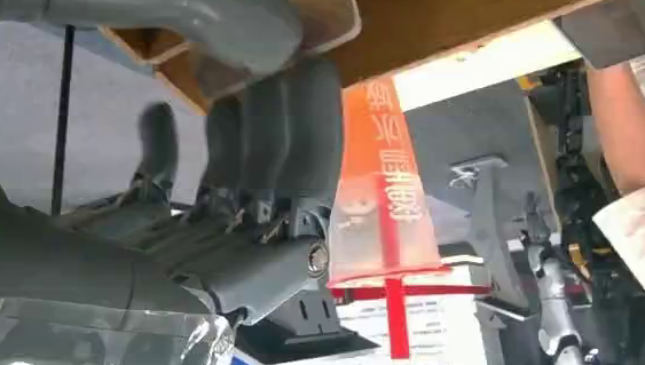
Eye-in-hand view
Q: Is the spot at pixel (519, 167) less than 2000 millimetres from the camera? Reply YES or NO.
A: NO
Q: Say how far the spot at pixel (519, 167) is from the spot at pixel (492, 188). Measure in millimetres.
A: 231
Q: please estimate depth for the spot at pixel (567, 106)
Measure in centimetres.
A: 191.8
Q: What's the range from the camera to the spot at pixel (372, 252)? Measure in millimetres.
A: 354
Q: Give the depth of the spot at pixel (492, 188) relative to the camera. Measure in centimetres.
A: 343.7
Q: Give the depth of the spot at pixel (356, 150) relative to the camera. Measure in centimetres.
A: 37.4
